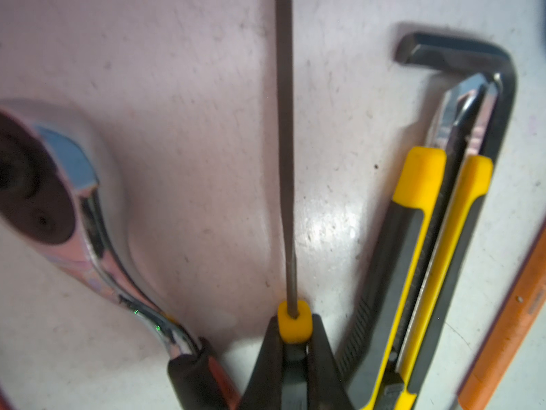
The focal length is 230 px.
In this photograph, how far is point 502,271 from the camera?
0.106 meters

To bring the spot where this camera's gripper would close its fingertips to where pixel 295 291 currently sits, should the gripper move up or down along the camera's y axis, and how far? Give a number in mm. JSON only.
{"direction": "up", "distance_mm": 19}

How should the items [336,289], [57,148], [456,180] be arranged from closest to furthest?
[57,148]
[456,180]
[336,289]

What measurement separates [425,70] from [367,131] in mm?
26

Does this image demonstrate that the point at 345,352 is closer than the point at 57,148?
No

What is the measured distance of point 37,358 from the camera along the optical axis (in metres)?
0.089

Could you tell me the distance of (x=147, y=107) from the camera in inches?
2.63

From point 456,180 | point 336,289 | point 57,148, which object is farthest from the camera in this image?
point 336,289

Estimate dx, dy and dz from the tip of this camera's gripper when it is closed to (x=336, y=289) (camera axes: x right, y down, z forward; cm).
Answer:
(2.1, -1.6, 0.2)

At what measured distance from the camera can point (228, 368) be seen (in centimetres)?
10.3

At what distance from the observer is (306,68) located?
67 millimetres

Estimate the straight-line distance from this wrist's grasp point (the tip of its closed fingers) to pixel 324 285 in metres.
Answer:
0.024

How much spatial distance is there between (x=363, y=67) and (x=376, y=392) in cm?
11.8

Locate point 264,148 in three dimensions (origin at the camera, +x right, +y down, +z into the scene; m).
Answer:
(-0.002, -0.017, 0.074)

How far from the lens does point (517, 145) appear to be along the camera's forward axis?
0.277 feet

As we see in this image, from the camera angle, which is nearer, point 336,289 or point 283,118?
point 283,118

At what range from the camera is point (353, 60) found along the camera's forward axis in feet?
0.223

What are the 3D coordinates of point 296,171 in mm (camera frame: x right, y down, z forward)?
(8, -11, 78)

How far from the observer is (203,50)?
0.208 feet

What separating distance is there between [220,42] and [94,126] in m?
0.041

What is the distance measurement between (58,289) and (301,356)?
3.33 inches

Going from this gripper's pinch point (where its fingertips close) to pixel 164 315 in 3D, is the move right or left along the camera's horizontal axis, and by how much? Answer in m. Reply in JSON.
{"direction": "left", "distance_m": 0.042}

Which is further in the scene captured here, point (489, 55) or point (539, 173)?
point (539, 173)

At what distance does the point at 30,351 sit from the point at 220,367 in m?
0.066

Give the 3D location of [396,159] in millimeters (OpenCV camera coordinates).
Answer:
(45, -16, 80)

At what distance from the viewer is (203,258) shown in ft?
0.276

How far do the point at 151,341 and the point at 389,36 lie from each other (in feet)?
0.427
